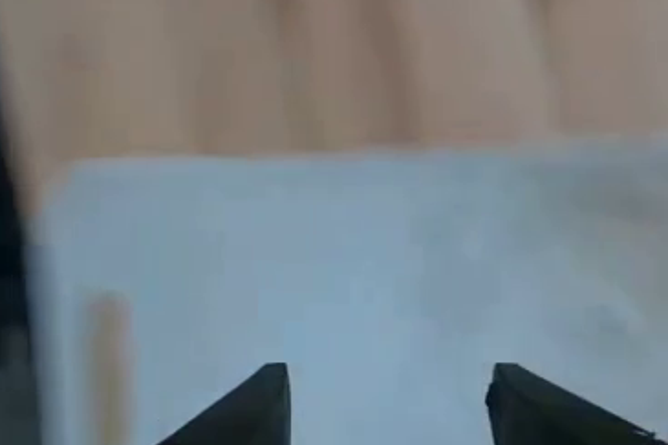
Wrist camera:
<question>Give the distance from the end effector fingertips to the white basket located at (445, 301).</question>
<answer>approximately 10.9 centimetres</answer>
